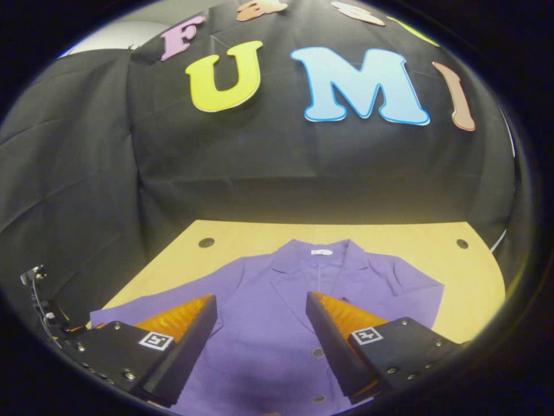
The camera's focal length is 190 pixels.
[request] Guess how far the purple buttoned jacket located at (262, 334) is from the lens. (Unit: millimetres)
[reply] approx. 242 mm
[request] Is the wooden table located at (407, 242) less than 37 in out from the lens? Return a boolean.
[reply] true
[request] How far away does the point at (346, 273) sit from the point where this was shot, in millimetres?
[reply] approx. 377 mm
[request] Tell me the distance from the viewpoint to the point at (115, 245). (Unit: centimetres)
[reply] approx. 64.1 cm
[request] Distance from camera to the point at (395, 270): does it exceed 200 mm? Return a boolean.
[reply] true
